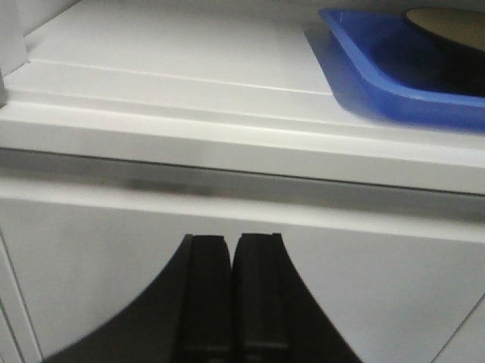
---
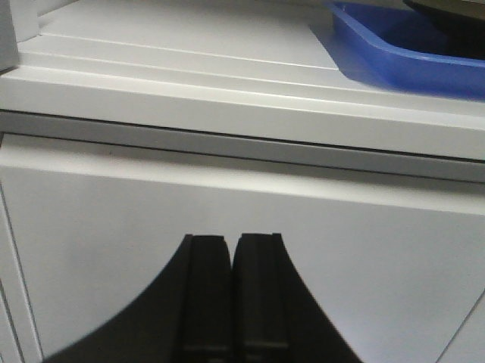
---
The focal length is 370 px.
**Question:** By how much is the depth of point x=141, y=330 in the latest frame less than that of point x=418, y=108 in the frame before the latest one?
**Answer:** 197 mm

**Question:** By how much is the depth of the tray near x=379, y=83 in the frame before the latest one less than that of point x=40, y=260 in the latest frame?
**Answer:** 62 mm

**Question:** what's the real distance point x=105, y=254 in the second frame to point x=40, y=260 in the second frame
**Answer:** 58 mm

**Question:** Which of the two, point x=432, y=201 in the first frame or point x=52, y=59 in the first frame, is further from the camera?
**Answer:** point x=52, y=59 in the first frame

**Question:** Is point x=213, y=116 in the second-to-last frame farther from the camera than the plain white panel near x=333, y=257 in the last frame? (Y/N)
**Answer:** N

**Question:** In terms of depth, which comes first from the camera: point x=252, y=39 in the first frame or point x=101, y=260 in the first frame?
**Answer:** point x=101, y=260 in the first frame

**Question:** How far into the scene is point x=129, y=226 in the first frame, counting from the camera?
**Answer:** 292 mm

